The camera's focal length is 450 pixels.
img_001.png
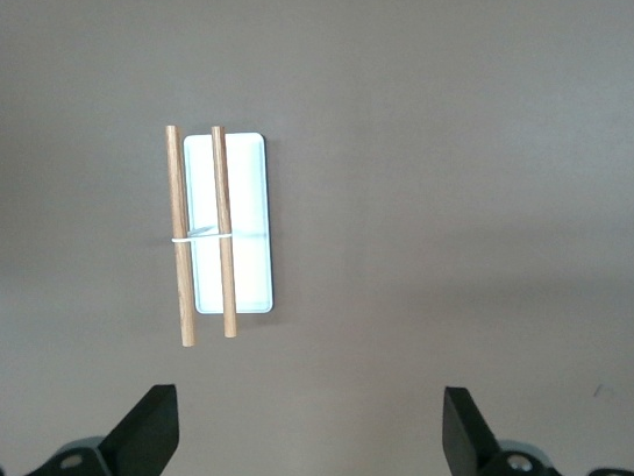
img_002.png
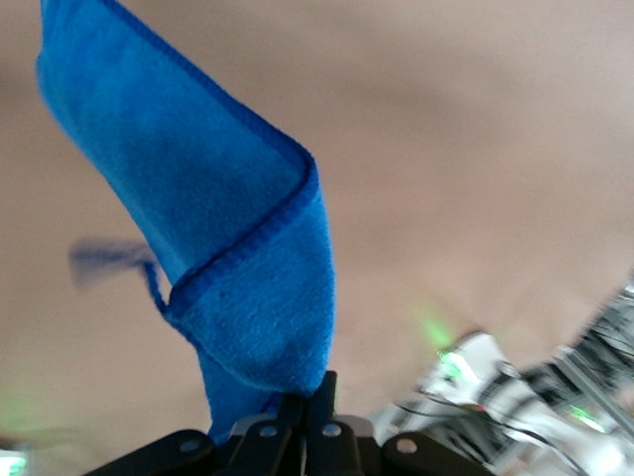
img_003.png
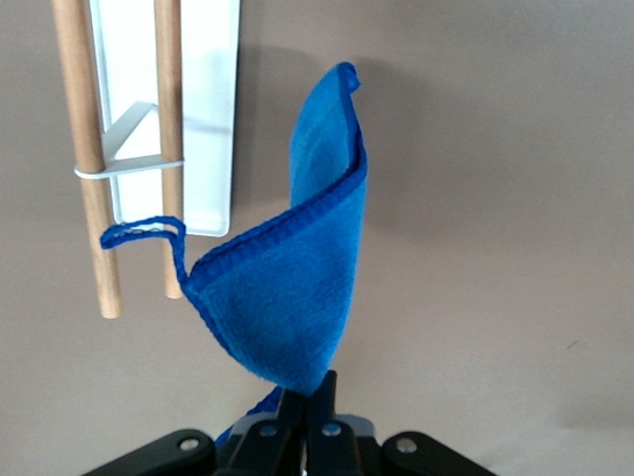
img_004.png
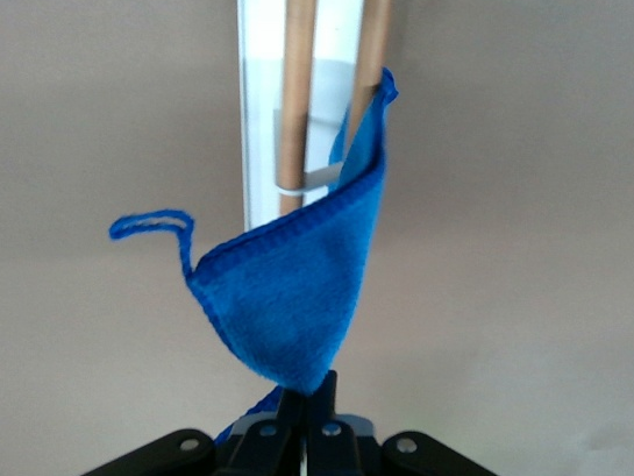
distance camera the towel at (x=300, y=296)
12.7 centimeters
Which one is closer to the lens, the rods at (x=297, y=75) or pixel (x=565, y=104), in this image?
The rods at (x=297, y=75)
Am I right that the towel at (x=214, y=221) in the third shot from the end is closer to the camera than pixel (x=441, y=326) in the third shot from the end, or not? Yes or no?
Yes
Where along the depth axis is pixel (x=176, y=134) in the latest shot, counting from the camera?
36.4 centimeters
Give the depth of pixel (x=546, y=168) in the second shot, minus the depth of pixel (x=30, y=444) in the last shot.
24.2 centimeters
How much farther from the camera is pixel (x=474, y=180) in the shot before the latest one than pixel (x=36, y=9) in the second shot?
8.0 centimeters
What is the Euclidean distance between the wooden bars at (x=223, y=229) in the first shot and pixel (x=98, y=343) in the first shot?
30.0 centimeters
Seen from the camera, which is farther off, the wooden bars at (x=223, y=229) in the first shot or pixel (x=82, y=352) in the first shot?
Pixel (x=82, y=352) in the first shot
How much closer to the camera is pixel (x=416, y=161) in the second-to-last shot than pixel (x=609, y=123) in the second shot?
37.9 centimeters
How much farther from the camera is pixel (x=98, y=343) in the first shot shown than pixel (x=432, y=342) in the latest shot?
13.1 centimeters
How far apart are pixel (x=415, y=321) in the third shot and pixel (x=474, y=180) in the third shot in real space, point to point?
18.7 centimeters
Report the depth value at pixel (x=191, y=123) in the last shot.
36.1 centimeters
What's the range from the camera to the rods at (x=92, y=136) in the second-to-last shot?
26.8 centimeters
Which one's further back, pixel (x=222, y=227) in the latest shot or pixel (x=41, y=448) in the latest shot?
Pixel (x=41, y=448) in the latest shot
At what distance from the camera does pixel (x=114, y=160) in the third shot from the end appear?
17.2 centimeters
